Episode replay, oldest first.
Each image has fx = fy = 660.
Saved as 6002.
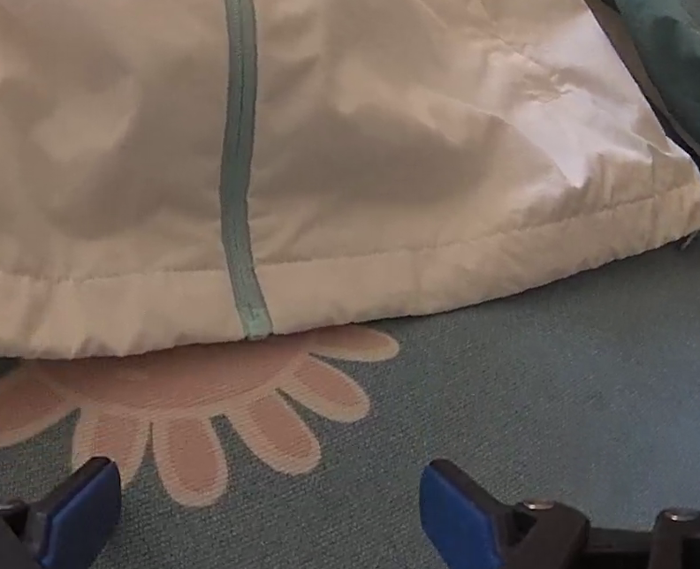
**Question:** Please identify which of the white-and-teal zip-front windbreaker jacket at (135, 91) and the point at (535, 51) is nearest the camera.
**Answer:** the white-and-teal zip-front windbreaker jacket at (135, 91)

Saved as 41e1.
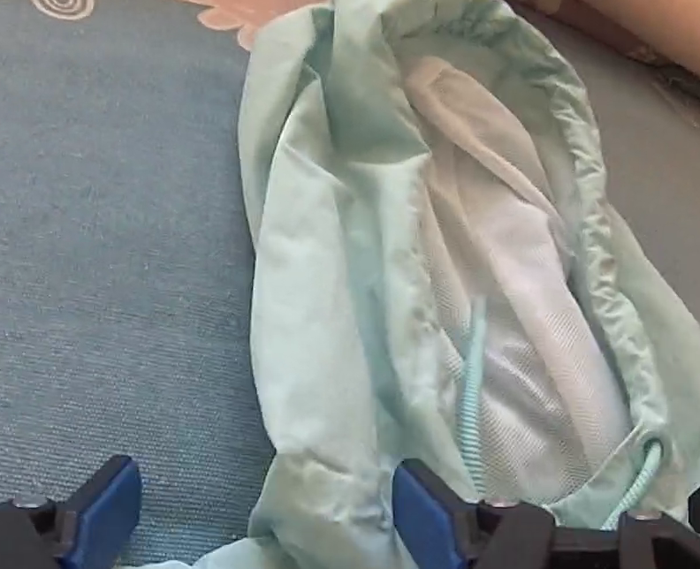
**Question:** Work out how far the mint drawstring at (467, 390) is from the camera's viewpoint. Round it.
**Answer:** roughly 8 in

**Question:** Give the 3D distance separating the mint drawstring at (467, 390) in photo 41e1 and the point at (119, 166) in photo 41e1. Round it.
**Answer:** roughly 6 in

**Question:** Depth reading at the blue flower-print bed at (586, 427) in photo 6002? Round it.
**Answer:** roughly 8 in

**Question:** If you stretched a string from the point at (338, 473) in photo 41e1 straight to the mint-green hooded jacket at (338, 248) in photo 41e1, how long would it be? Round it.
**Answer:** roughly 3 in

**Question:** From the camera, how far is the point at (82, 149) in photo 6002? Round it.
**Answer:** roughly 6 in

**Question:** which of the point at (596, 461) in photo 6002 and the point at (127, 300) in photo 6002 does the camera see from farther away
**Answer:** the point at (596, 461) in photo 6002

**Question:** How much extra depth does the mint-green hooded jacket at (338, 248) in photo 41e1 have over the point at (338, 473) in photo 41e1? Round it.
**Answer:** roughly 2 in

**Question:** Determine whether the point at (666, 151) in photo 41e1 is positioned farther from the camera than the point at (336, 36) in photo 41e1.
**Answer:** yes

